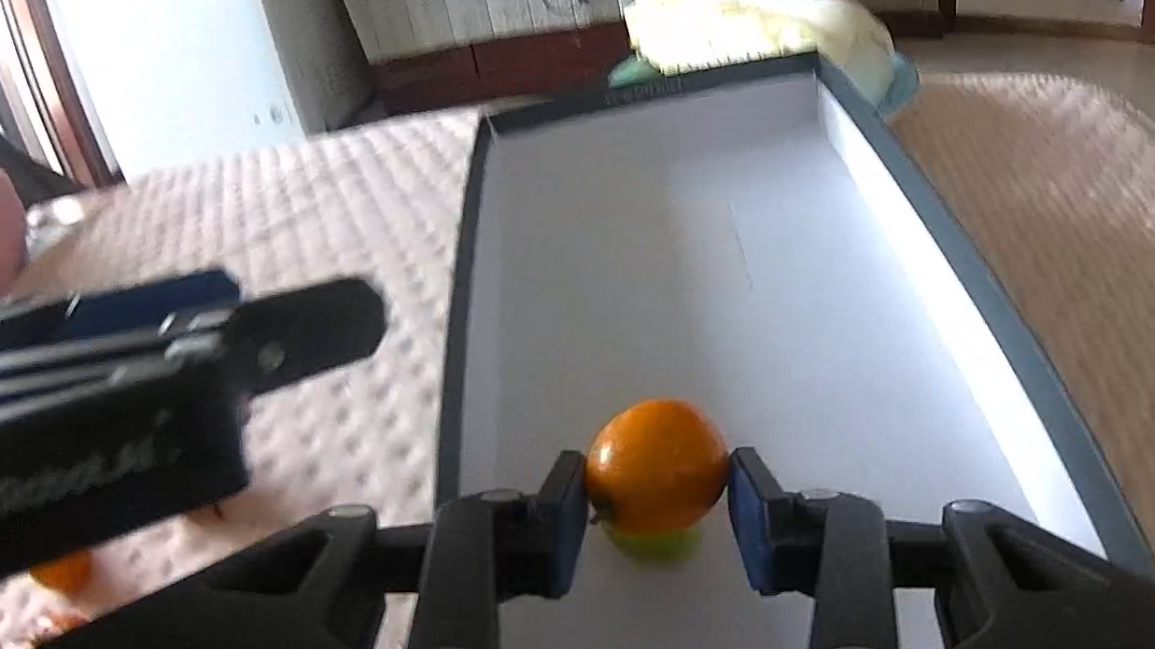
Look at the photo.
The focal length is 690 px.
Determine whether the orange fruit at pixel column 660, row 462 is narrower than 0.5 inches. Answer yes or no.
=> No.
Please give distance of the orange fruit at pixel column 660, row 462 from the white fridge at pixel column 209, row 36. Give it in inches. A rough figure will do.
=> 80 inches.
Out of the orange fruit at pixel column 660, row 462 and the white fridge at pixel column 209, row 36, which is closer in?
=> The orange fruit.
